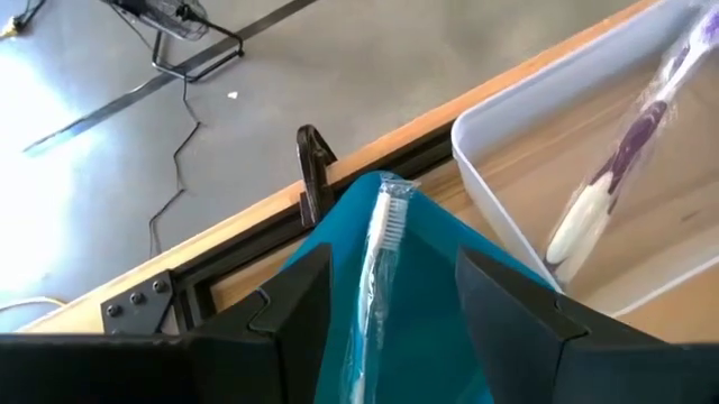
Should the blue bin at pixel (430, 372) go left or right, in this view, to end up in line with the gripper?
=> Left.
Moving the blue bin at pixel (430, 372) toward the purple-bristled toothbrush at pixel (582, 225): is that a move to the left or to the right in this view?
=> Right.
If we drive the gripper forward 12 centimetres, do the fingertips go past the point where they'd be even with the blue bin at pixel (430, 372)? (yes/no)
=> Yes.
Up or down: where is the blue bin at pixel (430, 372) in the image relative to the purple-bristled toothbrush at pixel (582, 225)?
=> Down.
